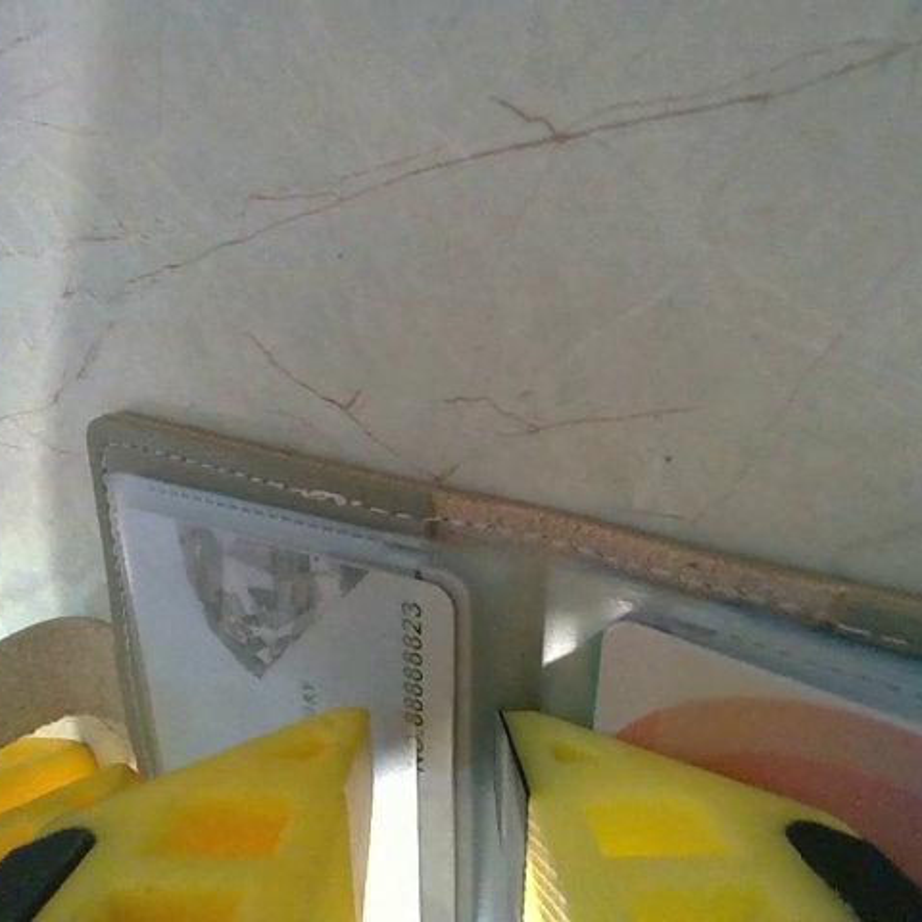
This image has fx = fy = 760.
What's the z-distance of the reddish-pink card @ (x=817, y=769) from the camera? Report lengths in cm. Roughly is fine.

8 cm

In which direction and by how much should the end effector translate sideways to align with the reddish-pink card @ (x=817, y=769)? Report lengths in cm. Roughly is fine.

Right 4 cm

